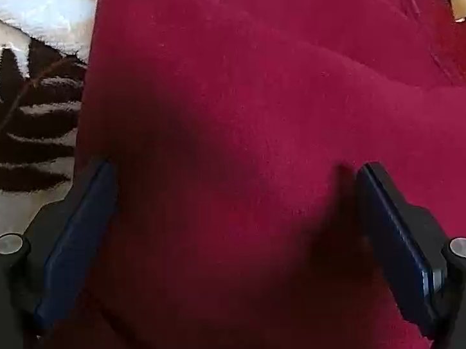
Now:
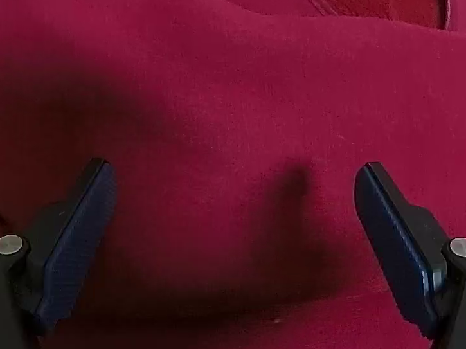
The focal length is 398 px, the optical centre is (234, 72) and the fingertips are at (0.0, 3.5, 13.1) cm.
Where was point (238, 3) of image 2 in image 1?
[369, 66]
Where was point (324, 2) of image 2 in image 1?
[451, 68]
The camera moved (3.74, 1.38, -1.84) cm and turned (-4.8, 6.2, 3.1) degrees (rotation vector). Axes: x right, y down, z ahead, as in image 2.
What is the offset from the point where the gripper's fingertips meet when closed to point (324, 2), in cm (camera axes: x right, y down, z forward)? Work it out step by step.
In image 1: (451, 68)
Lens distortion: too large to triangulate
Estimated depth ≈ 19.6 cm
Right of the camera ≈ 4.5 cm
Down from the camera ≈ -3.6 cm
From the fingertips = (right, down, depth) − fingertips = (4.5, -3.6, 19.6) − (0.0, 3.5, 13.1) = (4.5, -7.1, 6.5) cm
Between the fingers? no
